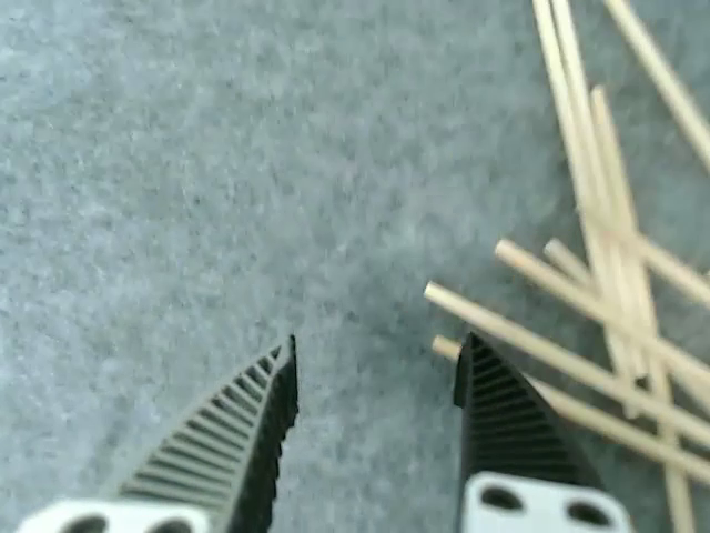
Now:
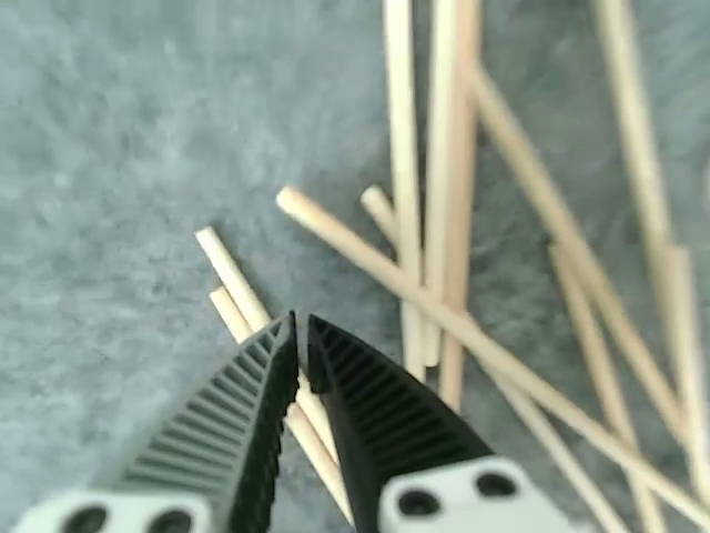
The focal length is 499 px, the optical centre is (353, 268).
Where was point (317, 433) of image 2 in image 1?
hidden
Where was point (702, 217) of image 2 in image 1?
out of view
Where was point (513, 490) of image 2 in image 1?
on the gripper
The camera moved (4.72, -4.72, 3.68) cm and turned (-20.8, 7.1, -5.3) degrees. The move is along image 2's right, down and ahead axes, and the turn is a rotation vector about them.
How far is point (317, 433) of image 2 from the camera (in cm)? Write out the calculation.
Same point in image 1: hidden, so can't triangulate
Depth by eye ≈ 14.8 cm
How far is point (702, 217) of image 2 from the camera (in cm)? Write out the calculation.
Same point in image 1: out of view, so can't triangulate
Depth by eye ≈ 14.0 cm
